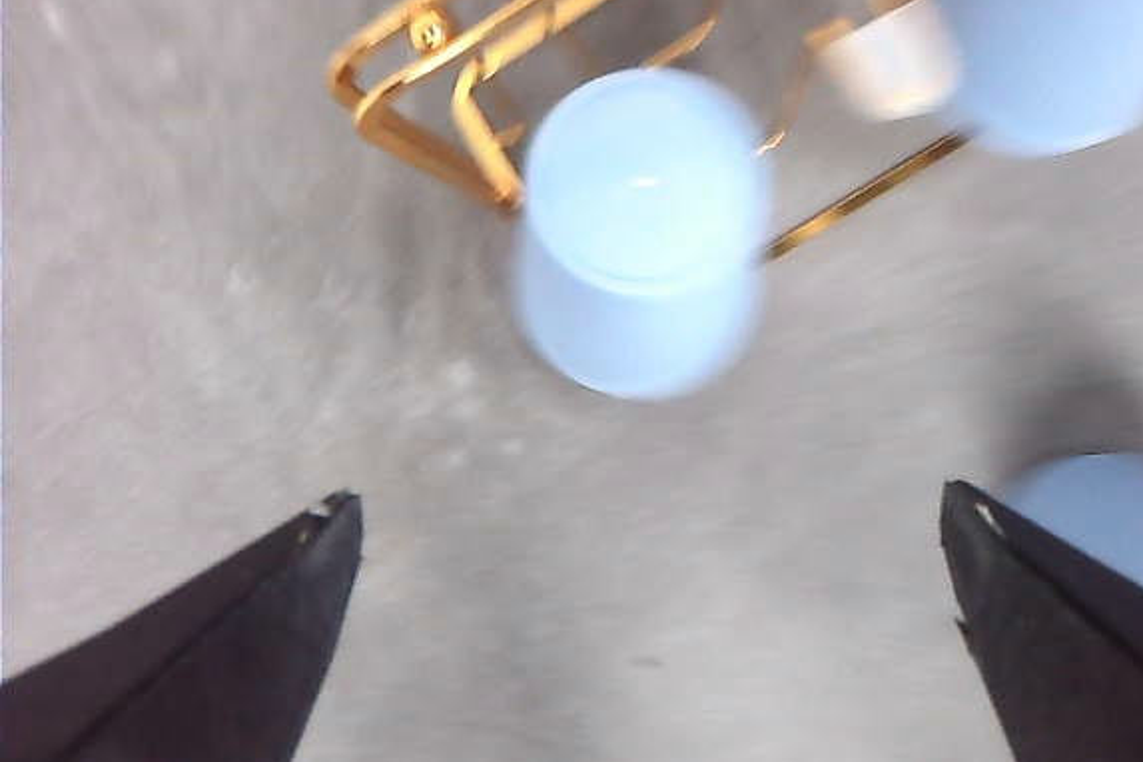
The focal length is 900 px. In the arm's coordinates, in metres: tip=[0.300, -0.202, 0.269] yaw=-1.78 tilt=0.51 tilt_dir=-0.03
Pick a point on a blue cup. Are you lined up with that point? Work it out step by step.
Blue cup: at (645, 174)
Spot straight below the gripper: (719, 457)
Error right in the image ≈ -0.012 m
Error up in the image ≈ 0.073 m
Image right, in the arm's axes = (cos(yaw), sin(yaw)) = (cos(-1.78), sin(-1.78)) = (-0.208, -0.978)
Image up, in the arm's axes = (-sin(yaw), cos(yaw)) = (0.978, -0.208)
Move = error right * image right + error up * image up = -0.012 * (-0.208, -0.978) + 0.073 * (0.978, -0.208) = (0.074, -0.003) m
New position = tip + move = (0.300, -0.202) + (0.074, -0.003) = (0.374, -0.205) m
Length of the move = sqrt(0.074^2 + (-0.003)^2) = 0.074 m
Lined up (within 0.02 m)? 0.074 >= 0.02, so no
